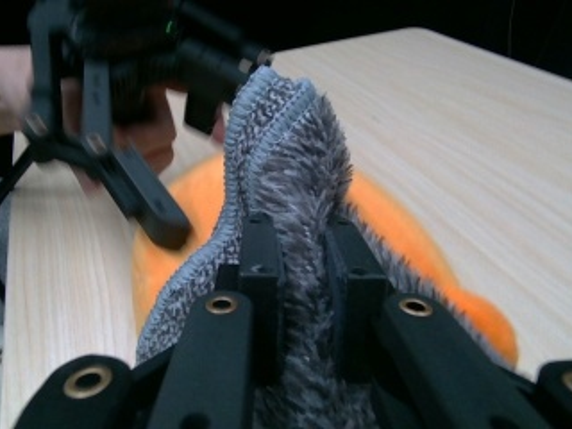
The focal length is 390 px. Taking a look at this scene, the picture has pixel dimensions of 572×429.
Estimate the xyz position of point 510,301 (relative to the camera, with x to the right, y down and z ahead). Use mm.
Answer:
(130, 50, 235)

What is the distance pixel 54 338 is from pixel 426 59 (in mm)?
528

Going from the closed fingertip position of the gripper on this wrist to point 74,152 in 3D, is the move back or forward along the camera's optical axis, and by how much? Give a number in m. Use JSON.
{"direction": "forward", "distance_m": 0.027}

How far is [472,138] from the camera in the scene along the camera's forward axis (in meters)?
0.376

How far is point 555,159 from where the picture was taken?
35.0 centimetres

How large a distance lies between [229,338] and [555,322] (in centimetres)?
23.1

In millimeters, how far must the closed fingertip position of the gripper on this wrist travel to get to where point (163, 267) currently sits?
50

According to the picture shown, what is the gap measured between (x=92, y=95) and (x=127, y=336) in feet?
0.429

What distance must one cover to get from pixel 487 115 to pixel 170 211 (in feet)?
1.270

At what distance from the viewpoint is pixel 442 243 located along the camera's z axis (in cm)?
27.0

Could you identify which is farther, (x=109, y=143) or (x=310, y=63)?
(x=310, y=63)

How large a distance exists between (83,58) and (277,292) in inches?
5.68

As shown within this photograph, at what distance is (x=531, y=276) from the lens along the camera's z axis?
250mm

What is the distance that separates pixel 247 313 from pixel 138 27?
0.164 meters

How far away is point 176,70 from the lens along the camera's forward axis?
187mm

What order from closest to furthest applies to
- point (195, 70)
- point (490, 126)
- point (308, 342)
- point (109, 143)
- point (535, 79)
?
point (308, 342) < point (109, 143) < point (195, 70) < point (490, 126) < point (535, 79)

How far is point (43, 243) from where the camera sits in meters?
0.261

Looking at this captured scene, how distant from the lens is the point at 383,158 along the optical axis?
0.350 metres

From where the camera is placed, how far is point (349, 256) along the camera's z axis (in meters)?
0.080

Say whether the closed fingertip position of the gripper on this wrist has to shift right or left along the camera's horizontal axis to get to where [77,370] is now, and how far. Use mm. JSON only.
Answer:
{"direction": "left", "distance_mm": 32}

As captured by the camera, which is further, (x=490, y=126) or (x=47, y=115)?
(x=490, y=126)

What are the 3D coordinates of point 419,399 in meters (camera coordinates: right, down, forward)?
(0.018, 0.026, 0.055)

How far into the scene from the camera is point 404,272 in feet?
0.329

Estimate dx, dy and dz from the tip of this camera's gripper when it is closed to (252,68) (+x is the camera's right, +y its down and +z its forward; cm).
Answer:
(-1.7, -8.2, 8.2)

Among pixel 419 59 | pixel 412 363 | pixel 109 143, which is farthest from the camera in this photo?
pixel 419 59

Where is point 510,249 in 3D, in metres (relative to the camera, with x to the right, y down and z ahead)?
(0.147, 0.023, 0.267)
